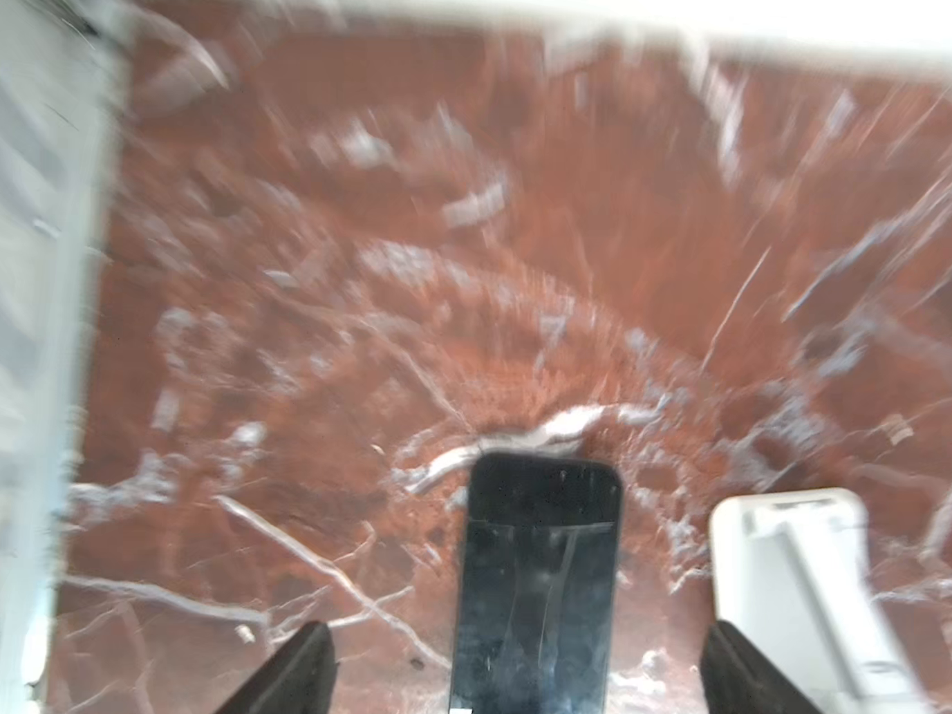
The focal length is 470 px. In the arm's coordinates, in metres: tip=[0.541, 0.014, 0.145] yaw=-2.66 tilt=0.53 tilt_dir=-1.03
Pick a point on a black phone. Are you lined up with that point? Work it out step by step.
Black phone: at (542, 505)
Where the gripper would land: (523, 520)
Offset right in the image ~ 0.009 m
Offset up in the image ~ 0.007 m
Image right, in the arm's axes = (cos(yaw), sin(yaw)) = (cos(-2.66), sin(-2.66)) = (-0.886, -0.463)
Image up, in the arm's axes = (-sin(yaw), cos(yaw)) = (0.463, -0.886)
Move = offset right * image right + offset up * image up = 0.009 * (-0.886, -0.463) + 0.007 * (0.463, -0.886) = (-0.005, -0.010) m
Goal = tip + move = (0.541, 0.014) + (-0.005, -0.010) = (0.536, 0.004) m
Distance to move = sqrt((-0.005)**2 + (-0.010)**2) = 0.011 m
Lined up (within 0.02 m)? 0.011 < 0.02, so yes
